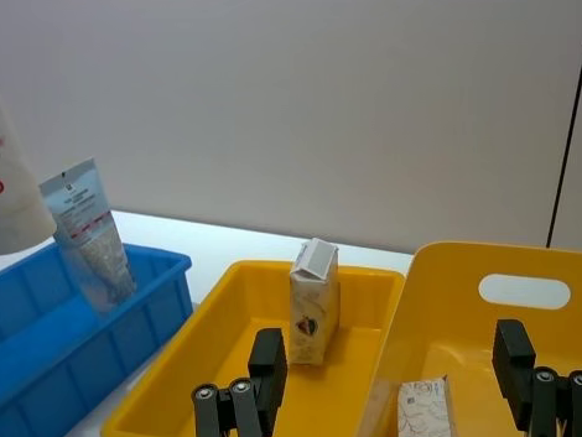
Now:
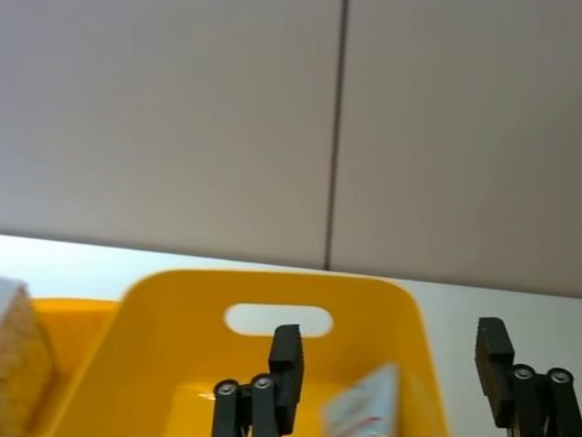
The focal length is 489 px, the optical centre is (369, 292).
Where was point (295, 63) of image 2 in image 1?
[539, 88]
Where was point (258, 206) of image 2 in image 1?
[489, 212]
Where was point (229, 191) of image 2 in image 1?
[466, 199]
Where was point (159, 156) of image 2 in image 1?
[414, 170]
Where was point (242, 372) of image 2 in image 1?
[483, 337]
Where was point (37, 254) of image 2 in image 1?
hidden
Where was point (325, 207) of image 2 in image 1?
[550, 213]
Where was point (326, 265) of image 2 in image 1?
hidden
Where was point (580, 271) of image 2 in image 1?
out of view
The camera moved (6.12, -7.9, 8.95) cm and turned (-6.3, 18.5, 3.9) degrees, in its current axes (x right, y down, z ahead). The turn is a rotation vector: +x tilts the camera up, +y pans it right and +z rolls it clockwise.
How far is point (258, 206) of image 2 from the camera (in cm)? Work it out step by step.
Match in image 1: (489, 212)
Lens distortion: small
Corrected for the turn = (489, 212) rotated by (6.3, -18.5, -3.9) degrees = (322, 155)
Parallax in x = 322 − 258 = 64 px
Pixels from centre = 322 − 369 = -47 px
Depth = (focal length × move right − pixels from centre × move ahead) ÷ parallax = (489 × 6.12 − (-47) × 8.95) ÷ 64 = (2992.68 − (-420.65)) ÷ 64 = 3413.33 ÷ 64 = 53.3 cm
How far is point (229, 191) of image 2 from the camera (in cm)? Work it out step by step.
Match in image 1: (466, 199)
Lens distortion: small
Corrected for the turn = (466, 199) rotated by (6.3, -18.5, -3.9) degrees = (298, 141)
Parallax in x = 298 − 229 = 69 px
Pixels from centre = 298 − 369 = -71 px
Depth = (focal length × move right − pixels from centre × move ahead) ÷ parallax = (489 × 6.12 − (-71) × 8.95) ÷ 69 = (2992.68 − (-635.45)) ÷ 69 = 3628.13 ÷ 69 = 52.6 cm
